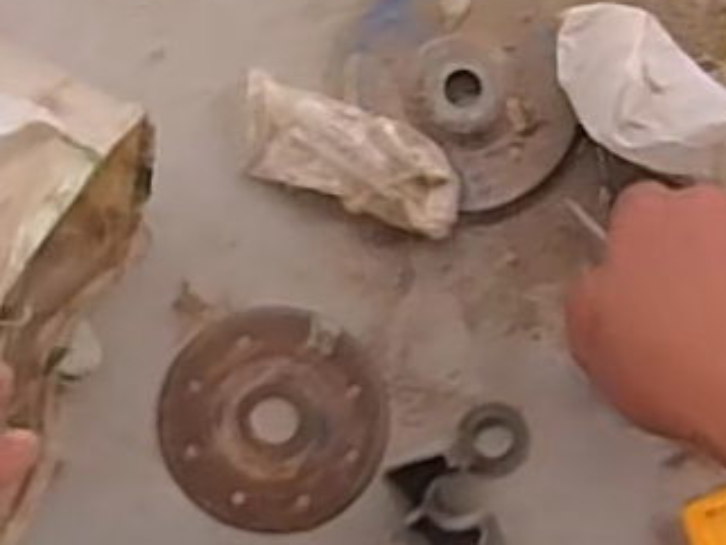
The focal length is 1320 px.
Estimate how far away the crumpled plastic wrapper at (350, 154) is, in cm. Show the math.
Endpoints: (243, 118), (459, 199)
Physical size ≈ 9.4 cm
Apparent size = sqrt((459 - 243)^2 + (199 - 118)^2) = 231 px
Distance from the camera = focal length * physical size / apparent size = 1320 * 9.4 / 231 = 53.7 cm
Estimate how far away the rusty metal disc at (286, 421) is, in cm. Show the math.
Endpoints: (154, 419), (389, 419)
Physical size ≈ 9.6 cm
Apparent size = 389 - 154 = 235 px
Distance from the camera = focal length * physical size / apparent size = 1320 * 9.6 / 235 = 53.9 cm
